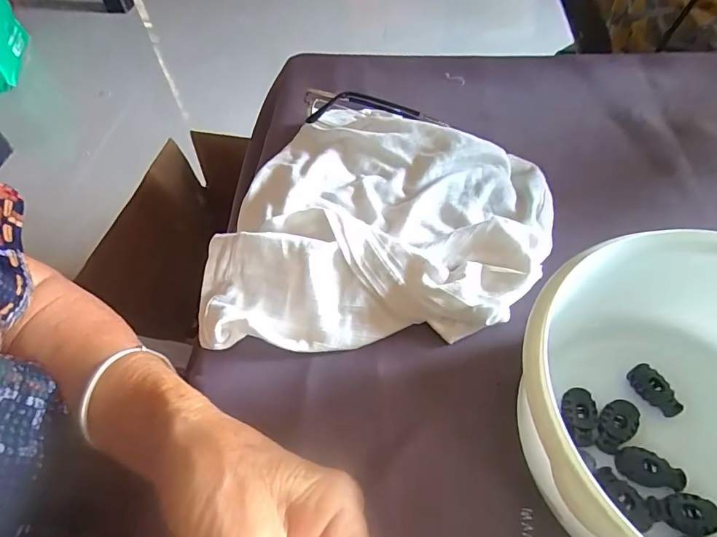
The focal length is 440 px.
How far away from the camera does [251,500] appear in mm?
167

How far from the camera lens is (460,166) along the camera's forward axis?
0.305 meters

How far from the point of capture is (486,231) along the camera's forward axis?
0.877ft

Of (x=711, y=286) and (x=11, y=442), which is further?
(x=711, y=286)

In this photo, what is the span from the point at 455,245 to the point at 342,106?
18.7cm

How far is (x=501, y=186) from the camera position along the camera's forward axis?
0.297 m

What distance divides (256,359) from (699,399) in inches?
9.88

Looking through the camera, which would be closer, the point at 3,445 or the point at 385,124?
the point at 3,445

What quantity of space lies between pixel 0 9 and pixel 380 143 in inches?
68.20

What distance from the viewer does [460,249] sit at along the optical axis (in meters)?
0.270

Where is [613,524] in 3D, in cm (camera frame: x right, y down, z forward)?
(8.7, 8.7, 14.8)

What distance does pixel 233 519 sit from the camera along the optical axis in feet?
0.532

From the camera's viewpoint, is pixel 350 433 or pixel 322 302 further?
pixel 322 302

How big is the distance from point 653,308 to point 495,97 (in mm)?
235

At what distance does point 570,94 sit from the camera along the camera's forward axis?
38.6 cm

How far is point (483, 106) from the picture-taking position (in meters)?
0.398

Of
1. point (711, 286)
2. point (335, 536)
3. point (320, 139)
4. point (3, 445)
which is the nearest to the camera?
point (335, 536)

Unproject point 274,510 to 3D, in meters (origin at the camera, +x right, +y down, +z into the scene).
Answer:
(-0.032, 0.093, 0.169)

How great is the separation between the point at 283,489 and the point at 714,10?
0.563 metres

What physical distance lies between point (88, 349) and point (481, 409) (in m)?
0.219

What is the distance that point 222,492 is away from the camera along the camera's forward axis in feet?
0.547

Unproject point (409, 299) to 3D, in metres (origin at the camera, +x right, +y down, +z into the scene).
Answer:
(0.031, 0.019, 0.263)

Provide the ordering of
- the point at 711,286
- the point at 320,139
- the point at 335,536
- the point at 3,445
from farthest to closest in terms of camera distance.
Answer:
the point at 320,139
the point at 711,286
the point at 3,445
the point at 335,536
